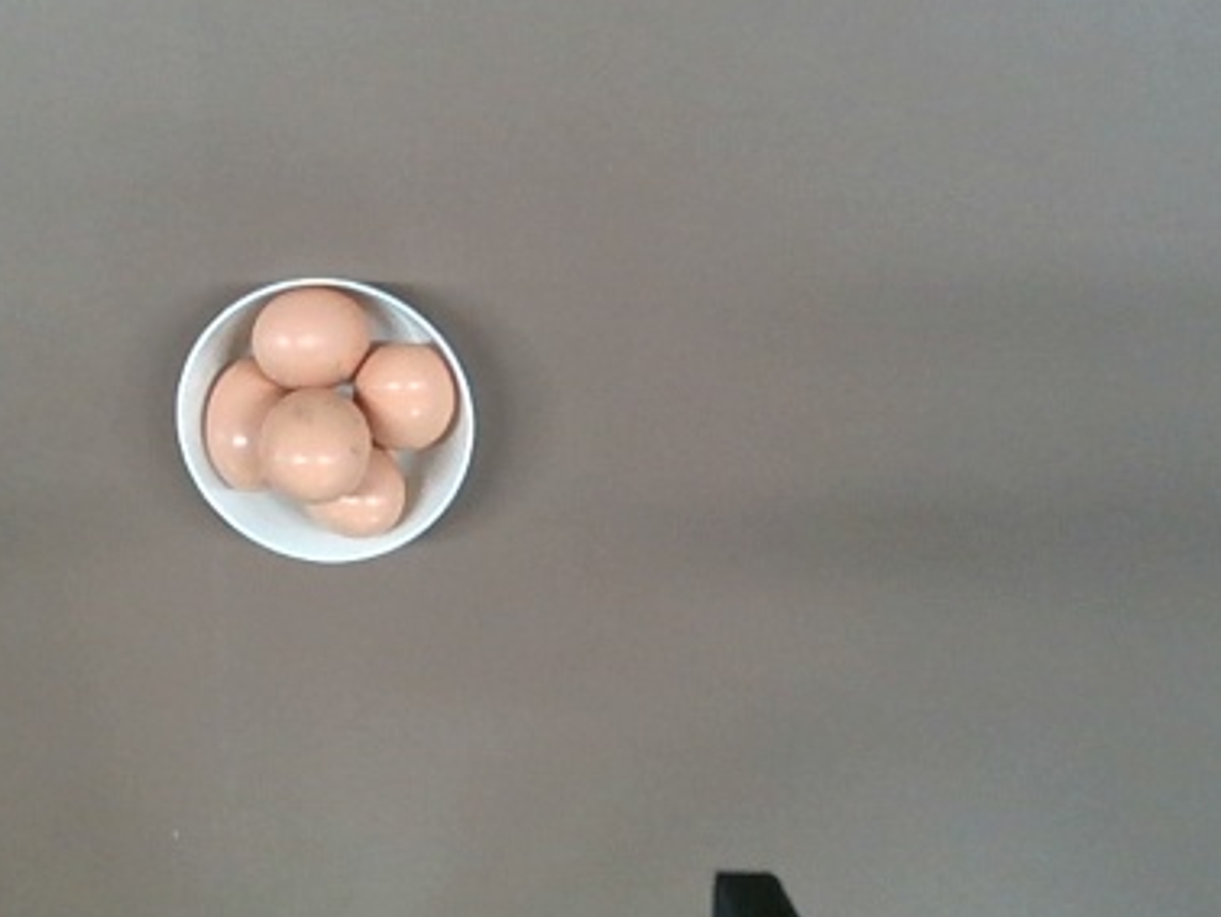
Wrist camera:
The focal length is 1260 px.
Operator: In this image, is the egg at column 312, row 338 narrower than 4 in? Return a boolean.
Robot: True
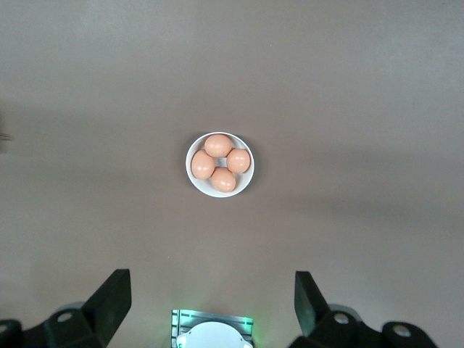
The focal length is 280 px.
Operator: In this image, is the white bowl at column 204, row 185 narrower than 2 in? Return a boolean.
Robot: False
